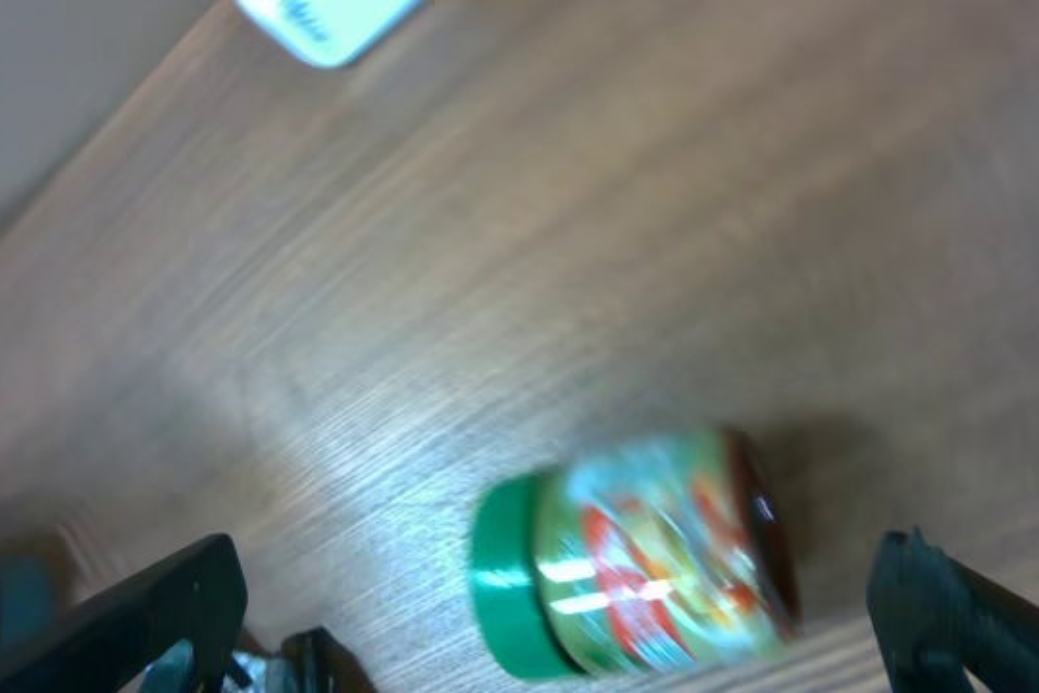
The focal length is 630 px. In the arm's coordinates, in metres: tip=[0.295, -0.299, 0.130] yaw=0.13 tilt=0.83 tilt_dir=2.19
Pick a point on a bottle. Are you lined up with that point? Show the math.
Bottle: at (632, 568)
Going straight down, the gripper lands at: (694, 544)
Offset right in the picture ≈ -0.018 m
Offset up in the picture ≈ -0.007 m
Picture right, in the arm's axes = (cos(yaw), sin(yaw)) = (cos(0.13), sin(0.13)) = (0.992, 0.130)
Picture up, in the arm's axes = (-sin(yaw), cos(yaw)) = (-0.130, 0.992)
Move = offset right * picture right + offset up * picture up = -0.018 * (0.992, 0.130) + (-0.007) * (-0.130, 0.992) = (-0.017, -0.009) m
Goal = tip + move = (0.295, -0.299) + (-0.017, -0.009) = (0.278, -0.308) m
Distance to move = sqrt((-0.017)^2 + (-0.009)^2) = 0.019 m
Lined up (within 0.02 m)? 0.019 < 0.02, so yes
